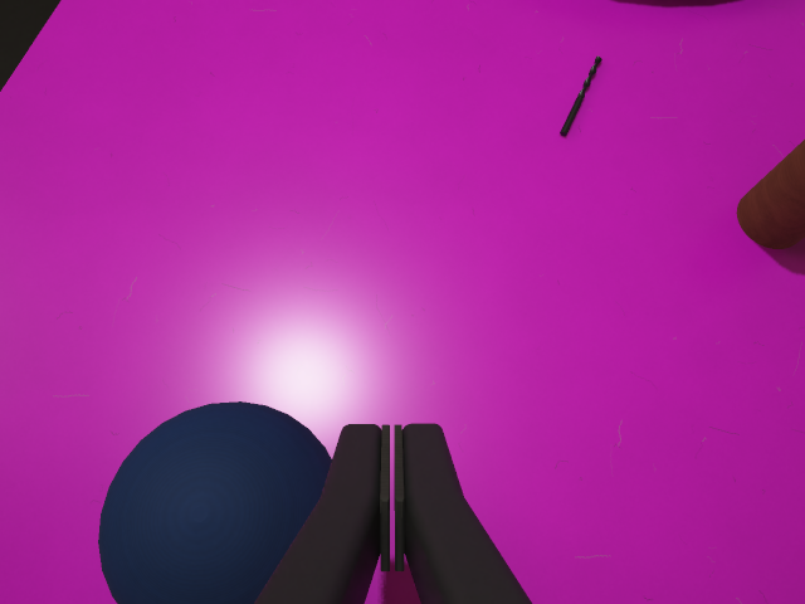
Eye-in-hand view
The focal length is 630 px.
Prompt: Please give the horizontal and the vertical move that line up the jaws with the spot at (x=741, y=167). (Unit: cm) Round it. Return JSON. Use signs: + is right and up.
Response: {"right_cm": 15, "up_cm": 4}

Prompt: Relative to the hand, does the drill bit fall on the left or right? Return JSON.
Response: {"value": "right"}

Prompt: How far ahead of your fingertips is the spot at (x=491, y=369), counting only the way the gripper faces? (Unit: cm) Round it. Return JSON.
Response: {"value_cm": 10}

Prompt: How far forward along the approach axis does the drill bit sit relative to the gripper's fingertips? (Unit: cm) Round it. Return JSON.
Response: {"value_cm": 18}

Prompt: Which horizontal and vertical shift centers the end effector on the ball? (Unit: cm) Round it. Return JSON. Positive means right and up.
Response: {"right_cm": -4, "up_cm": -2}

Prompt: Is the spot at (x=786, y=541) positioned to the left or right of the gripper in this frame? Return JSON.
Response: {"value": "right"}

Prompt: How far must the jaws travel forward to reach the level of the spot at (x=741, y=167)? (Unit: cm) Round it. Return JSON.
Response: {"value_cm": 16}

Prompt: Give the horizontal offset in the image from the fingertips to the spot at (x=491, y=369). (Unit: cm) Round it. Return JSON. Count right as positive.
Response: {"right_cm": 4}

